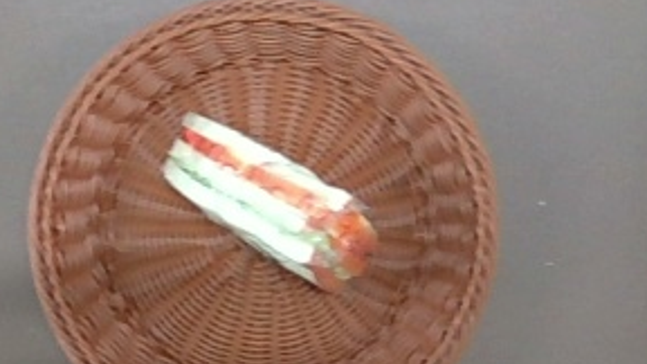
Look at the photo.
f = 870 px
If your backpack had only a little room left, which would be harder to squeeze in: the basket at pixel 122,338 or the sandwich?
[A] the sandwich
[B] the basket
[B] the basket
On a crowded shelf, which would be easier to squeeze into a gap, the sandwich or the basket at pixel 122,338?
[A] the basket
[B] the sandwich
[B] the sandwich
